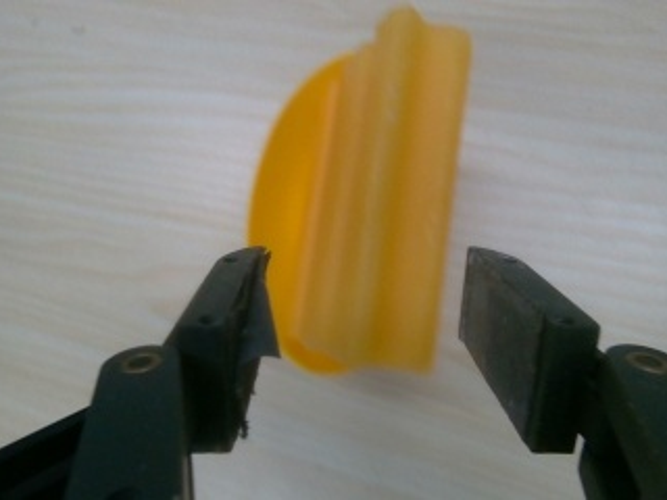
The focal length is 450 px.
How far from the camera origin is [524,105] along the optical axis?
21.5 cm

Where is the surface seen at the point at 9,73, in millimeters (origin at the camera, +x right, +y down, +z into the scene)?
(-200, -109, 272)

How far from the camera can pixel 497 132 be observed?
21.7 centimetres

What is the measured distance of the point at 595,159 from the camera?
20.8cm

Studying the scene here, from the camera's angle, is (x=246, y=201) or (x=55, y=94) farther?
(x=55, y=94)

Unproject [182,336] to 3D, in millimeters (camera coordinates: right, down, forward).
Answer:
(-24, 14, 71)

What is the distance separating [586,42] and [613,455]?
0.207 meters

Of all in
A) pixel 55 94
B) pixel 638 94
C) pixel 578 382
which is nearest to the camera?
pixel 578 382

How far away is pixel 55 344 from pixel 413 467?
0.208 metres

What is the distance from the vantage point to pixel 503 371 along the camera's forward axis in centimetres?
8.7

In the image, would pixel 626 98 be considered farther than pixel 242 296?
Yes

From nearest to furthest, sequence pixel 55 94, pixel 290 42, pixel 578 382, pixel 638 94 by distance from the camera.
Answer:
1. pixel 578 382
2. pixel 638 94
3. pixel 290 42
4. pixel 55 94

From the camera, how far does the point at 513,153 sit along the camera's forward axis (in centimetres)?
21.5

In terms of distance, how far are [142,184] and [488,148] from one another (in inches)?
7.23

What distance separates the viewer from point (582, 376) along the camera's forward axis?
73 millimetres

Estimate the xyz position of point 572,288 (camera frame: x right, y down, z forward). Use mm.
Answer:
(108, 17, 207)

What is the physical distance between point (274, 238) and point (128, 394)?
13.7 centimetres

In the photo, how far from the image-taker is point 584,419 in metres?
0.074

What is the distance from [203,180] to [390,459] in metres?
0.172

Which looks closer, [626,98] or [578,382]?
[578,382]

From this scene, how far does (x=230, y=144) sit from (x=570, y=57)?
0.171 meters

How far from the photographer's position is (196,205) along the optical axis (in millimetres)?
243

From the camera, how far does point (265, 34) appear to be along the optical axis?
9.47 inches
